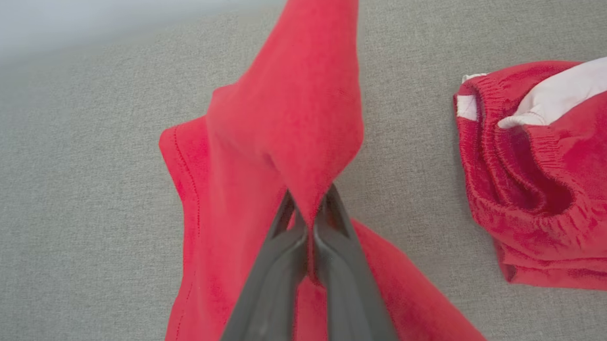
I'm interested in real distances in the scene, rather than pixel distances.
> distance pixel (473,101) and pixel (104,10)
The distance is about 522 millimeters.
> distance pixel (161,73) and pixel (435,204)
The distance is about 279 millimeters.
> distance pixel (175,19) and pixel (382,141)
The distance is about 416 millimeters.
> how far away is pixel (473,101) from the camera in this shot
That's 213 millimeters.
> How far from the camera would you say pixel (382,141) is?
That's 242 millimeters.
